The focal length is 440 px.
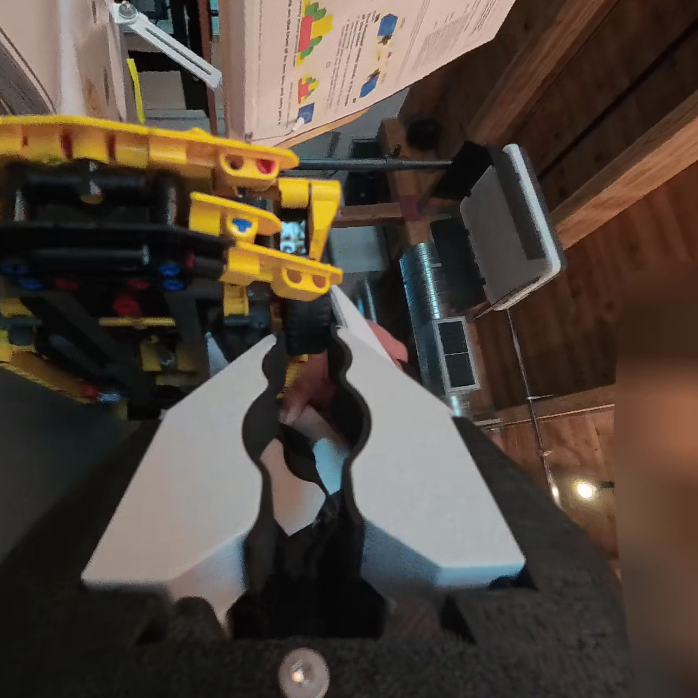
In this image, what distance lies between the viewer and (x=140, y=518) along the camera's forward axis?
2.67 inches

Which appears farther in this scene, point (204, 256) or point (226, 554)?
point (204, 256)

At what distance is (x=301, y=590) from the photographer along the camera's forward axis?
187mm

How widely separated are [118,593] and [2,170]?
10.0 cm

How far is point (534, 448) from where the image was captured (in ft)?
13.834

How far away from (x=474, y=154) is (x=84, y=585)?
0.990 metres

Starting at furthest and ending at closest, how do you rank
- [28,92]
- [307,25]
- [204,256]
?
[307,25] > [28,92] > [204,256]

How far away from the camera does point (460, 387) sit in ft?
12.999

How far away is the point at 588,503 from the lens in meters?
3.644

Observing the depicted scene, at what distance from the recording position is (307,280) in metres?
0.118

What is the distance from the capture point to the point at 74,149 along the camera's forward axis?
0.096 metres

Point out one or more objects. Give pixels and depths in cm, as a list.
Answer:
- small black wheel (308, 323): 14.2 cm
- yellow-and-black car model (64, 258): 9.2 cm

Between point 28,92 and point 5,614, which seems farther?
point 28,92

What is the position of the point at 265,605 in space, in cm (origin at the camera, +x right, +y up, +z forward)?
(-3.8, -11.5, 18.5)

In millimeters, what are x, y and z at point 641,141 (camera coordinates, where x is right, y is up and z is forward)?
(1565, 1108, 2594)

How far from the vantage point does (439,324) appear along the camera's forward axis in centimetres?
407.3

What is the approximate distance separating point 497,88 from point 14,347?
4.268 meters
